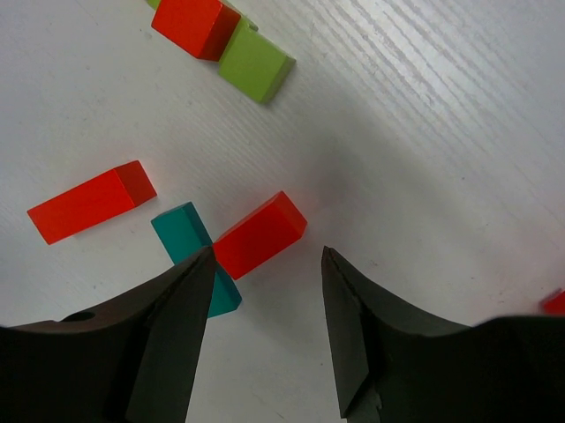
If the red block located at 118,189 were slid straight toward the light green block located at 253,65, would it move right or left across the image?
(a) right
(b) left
a
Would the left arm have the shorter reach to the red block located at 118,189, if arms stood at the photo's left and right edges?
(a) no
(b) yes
b
